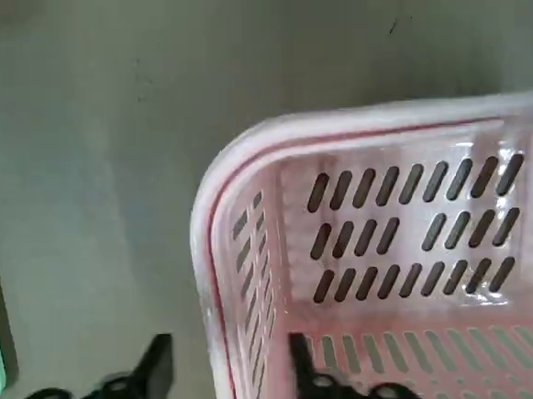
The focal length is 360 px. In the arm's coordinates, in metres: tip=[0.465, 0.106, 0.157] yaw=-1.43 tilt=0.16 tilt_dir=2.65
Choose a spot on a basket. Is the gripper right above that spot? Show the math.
Basket: at (375, 231)
Going straight down, the gripper lands at: (232, 342)
Gap right in the image ≈ 0.095 m
Gap up in the image ≈ 0.011 m
Image right, in the arm's axes = (cos(yaw), sin(yaw)) = (cos(-1.43), sin(-1.43)) = (0.140, -0.990)
Image up, in the arm's axes = (-sin(yaw), cos(yaw)) = (0.990, 0.140)
Move = gap right * image right + gap up * image up = 0.095 * (0.140, -0.990) + 0.011 * (0.990, 0.140) = (0.024, -0.093) m
Goal = tip + move = (0.465, 0.106) + (0.024, -0.093) = (0.489, 0.013) m
Distance to move = sqrt(0.024^2 + (-0.093)^2) = 0.096 m
Lined up (within 0.02 m)? 0.096 >= 0.02, so no
